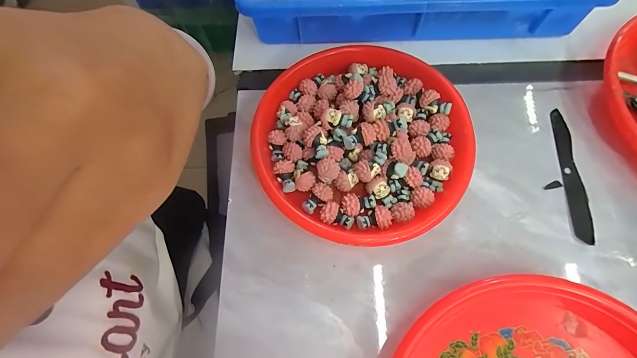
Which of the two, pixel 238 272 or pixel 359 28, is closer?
pixel 238 272

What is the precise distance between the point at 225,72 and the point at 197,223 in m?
0.98

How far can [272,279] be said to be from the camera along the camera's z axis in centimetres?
27.5

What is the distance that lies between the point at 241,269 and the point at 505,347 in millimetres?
223

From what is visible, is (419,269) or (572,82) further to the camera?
(572,82)

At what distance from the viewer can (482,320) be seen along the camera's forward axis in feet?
0.84

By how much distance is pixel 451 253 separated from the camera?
0.28 metres

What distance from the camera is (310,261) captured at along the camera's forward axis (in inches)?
10.98

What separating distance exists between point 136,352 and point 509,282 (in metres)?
0.29

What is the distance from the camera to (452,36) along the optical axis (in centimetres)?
35.1

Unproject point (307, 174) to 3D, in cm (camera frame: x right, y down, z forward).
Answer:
(-1.0, -0.4, 28.2)

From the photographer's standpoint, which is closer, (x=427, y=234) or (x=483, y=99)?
(x=427, y=234)

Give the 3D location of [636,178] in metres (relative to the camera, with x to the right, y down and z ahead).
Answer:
(0.296, 0.000, 0.296)

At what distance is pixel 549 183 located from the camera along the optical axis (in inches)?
11.66

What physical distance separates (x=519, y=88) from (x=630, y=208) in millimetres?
148

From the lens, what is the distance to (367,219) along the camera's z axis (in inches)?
10.82

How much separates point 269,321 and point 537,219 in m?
0.25

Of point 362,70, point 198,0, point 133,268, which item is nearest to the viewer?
point 133,268

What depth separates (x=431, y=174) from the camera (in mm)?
285

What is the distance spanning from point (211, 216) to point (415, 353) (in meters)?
0.37

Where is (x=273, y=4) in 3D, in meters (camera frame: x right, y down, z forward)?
(-0.043, -0.164, 0.299)

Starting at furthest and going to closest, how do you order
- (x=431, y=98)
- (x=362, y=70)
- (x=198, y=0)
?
(x=198, y=0), (x=362, y=70), (x=431, y=98)

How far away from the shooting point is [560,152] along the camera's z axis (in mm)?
305
